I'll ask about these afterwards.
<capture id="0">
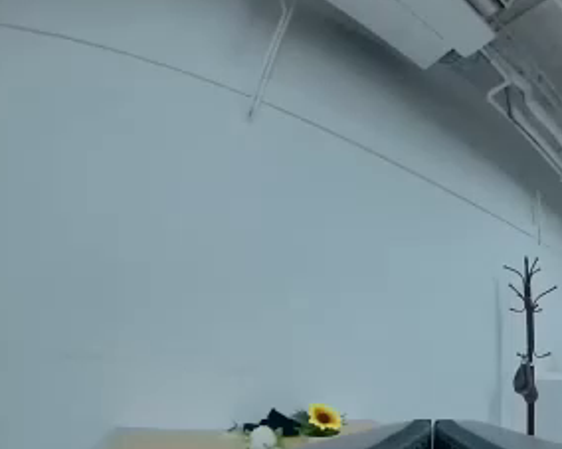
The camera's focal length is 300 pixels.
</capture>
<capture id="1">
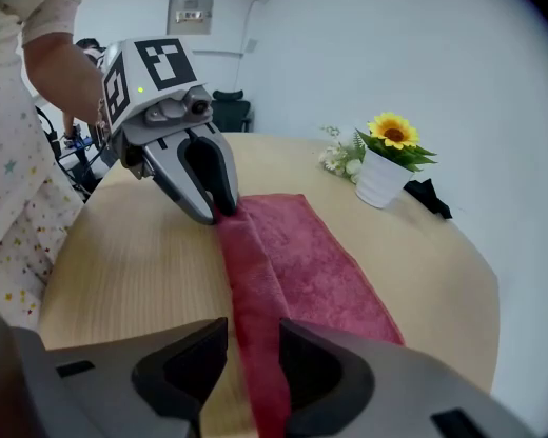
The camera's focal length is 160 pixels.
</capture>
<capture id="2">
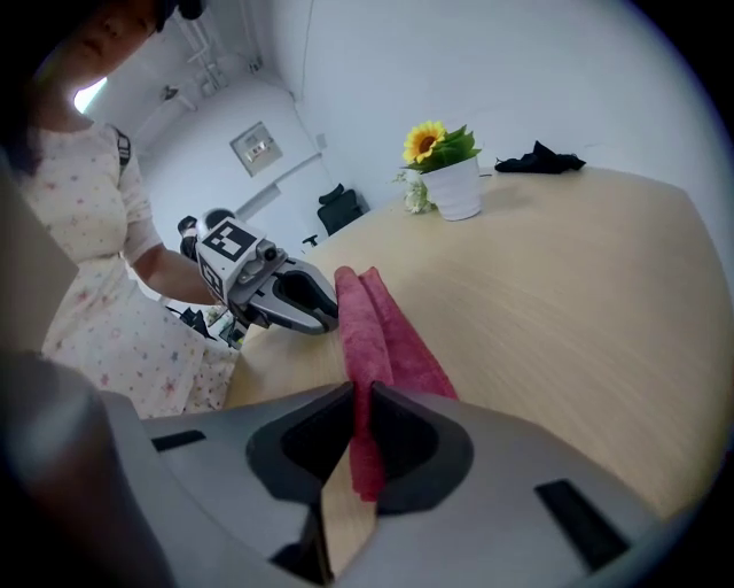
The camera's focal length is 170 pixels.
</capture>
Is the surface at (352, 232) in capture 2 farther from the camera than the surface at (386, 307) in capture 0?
No

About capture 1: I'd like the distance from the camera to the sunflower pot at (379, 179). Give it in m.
0.28 m

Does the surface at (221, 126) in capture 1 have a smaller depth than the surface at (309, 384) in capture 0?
No

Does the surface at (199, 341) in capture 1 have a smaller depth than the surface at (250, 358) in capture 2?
Yes

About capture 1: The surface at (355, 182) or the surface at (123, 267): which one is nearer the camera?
The surface at (123, 267)

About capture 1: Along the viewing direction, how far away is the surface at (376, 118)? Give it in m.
0.26 m

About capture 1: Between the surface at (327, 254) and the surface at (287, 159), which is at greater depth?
The surface at (287, 159)

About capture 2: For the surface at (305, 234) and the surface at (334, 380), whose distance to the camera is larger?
The surface at (305, 234)

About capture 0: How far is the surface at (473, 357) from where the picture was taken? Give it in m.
1.43 m

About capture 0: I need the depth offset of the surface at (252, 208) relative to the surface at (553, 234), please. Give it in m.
-0.80 m

